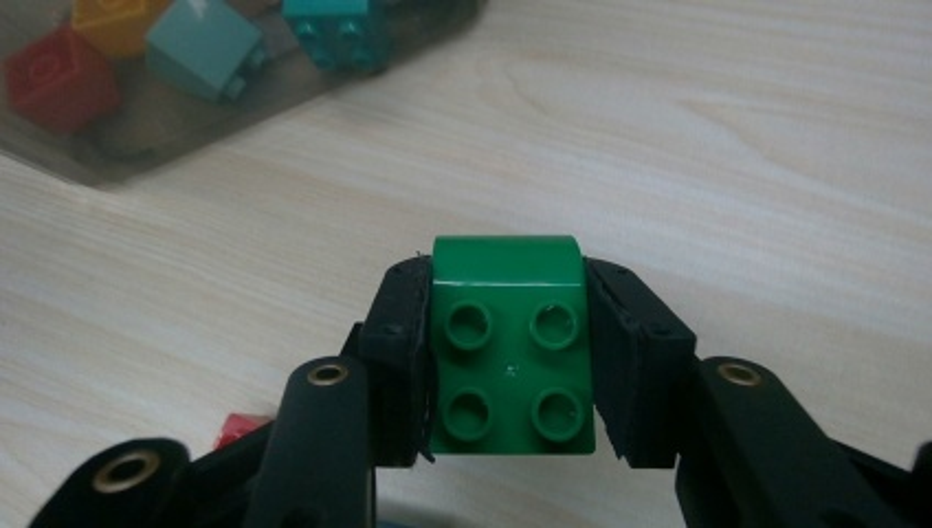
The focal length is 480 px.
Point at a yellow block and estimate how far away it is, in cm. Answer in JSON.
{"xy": [111, 23], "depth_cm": 13.7}
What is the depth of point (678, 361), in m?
0.073
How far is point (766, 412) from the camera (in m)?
0.062
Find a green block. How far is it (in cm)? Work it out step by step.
Pixel: (508, 313)
Opposite edges: (512, 238), (512, 452)
Size in the image = 452 - 238 = 214 px
Physical size ≈ 4.5 cm
Distance from the camera = focal length * physical size / size in the image = 480 * 4.5 / 214 = 10.1 cm
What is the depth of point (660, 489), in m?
0.139
